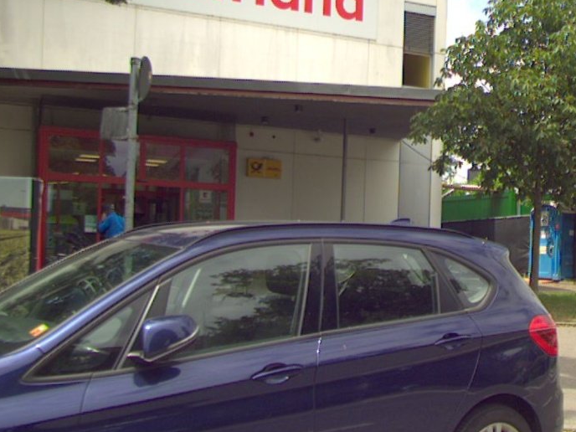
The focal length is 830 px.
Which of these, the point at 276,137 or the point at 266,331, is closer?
the point at 266,331

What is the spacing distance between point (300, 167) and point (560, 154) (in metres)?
11.9

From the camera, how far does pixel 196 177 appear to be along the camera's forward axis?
26.4 meters

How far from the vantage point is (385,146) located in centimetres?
2628

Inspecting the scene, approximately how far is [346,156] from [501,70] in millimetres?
9868

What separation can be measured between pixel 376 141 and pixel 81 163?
9.11 meters

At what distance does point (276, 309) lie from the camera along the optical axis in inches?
164

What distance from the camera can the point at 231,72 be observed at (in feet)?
80.8

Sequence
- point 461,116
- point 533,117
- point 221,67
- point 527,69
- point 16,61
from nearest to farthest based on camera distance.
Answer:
point 527,69 → point 461,116 → point 533,117 → point 16,61 → point 221,67

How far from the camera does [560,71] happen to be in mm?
14722

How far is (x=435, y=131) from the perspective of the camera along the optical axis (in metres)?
16.1

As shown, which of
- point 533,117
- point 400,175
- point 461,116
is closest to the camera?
point 461,116

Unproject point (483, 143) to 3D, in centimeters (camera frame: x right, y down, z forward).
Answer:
(357, -126, 1488)

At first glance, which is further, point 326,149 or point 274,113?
point 326,149

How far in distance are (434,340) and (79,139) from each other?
20458mm

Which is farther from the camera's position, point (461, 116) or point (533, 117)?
point (533, 117)

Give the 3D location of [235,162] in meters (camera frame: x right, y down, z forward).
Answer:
(-1.49, -1.49, 24.66)

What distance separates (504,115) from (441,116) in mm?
1512

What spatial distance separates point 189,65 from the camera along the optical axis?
24.3 metres

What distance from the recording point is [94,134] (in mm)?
21449

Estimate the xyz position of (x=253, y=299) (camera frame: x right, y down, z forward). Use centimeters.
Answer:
(-18, 45, 467)

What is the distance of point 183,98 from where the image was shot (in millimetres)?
20969

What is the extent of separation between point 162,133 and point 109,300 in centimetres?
2097
